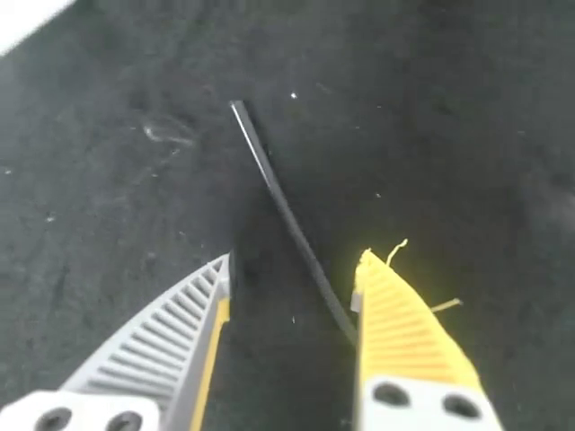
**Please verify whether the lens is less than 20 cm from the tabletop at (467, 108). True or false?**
true

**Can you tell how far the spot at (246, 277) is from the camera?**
roughly 14.3 cm

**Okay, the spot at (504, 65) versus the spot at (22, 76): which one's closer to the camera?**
the spot at (22, 76)

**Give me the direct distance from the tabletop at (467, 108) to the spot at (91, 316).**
roughly 15.0 cm

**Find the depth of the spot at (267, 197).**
roughly 14.0 cm

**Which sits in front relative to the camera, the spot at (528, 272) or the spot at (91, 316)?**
the spot at (91, 316)

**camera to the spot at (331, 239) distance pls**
roughly 14.6 cm

